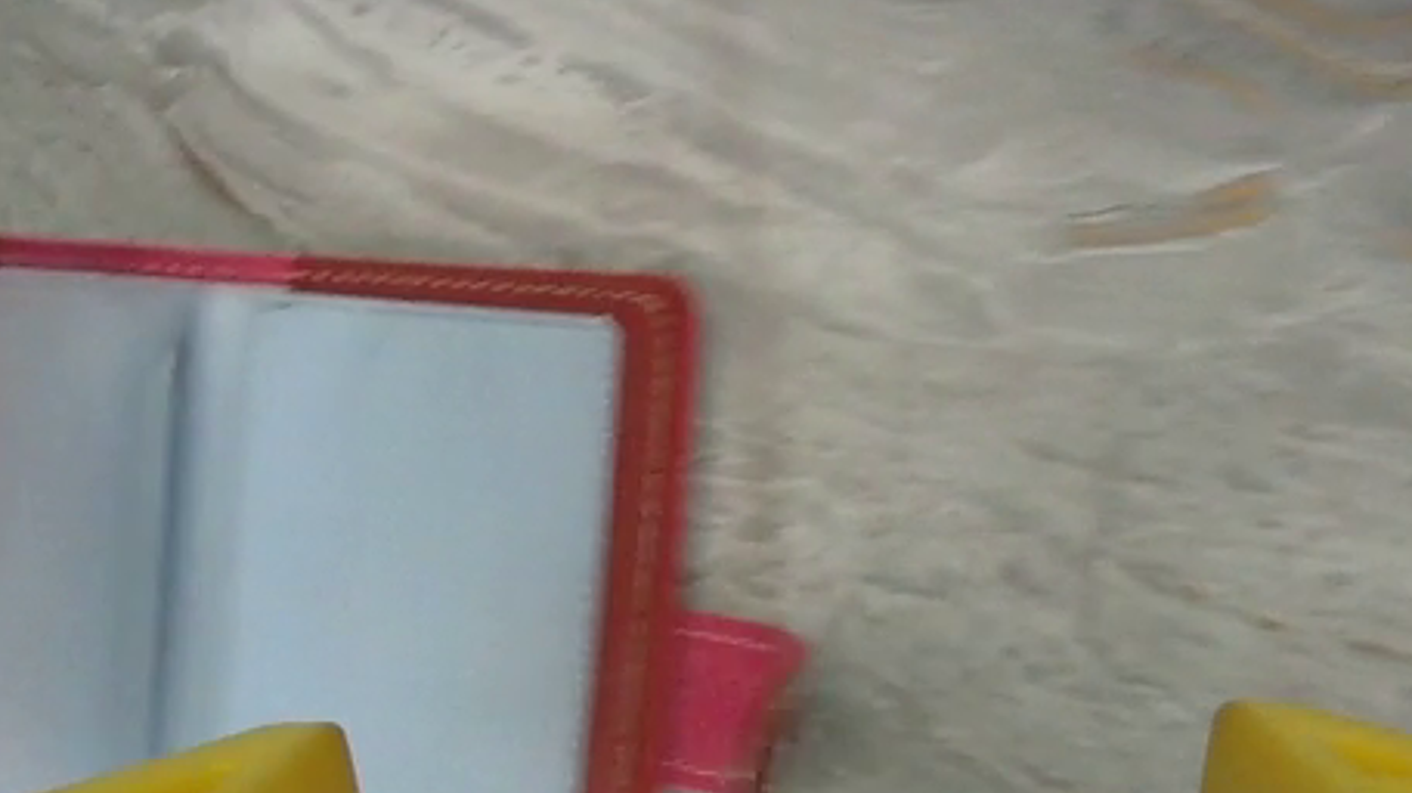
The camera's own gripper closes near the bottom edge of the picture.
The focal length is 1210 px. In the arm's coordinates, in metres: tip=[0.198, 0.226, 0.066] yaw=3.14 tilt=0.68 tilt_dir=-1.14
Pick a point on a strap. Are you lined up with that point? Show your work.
Strap: pixel (732, 701)
Spot straight below the gripper: (921, 680)
Offset right in the image ~ -0.024 m
Offset up in the image ~ -0.003 m
Image right, in the arm's axes = (cos(yaw), sin(yaw)) = (cos(3.14), sin(3.14)) = (-1.000, 0.002)
Image up, in the arm's axes = (-sin(yaw), cos(yaw)) = (-0.002, -1.000)
Move = offset right * image right + offset up * image up = -0.024 * (-1.000, 0.002) + (-0.003) * (-0.002, -1.000) = (0.024, 0.003) m
Goal = tip + move = (0.198, 0.226) + (0.024, 0.003) = (0.222, 0.229) m
Distance to move = sqrt(0.024**2 + 0.003**2) = 0.024 m
Lined up (within 0.02 m)? 0.024 >= 0.02, so no
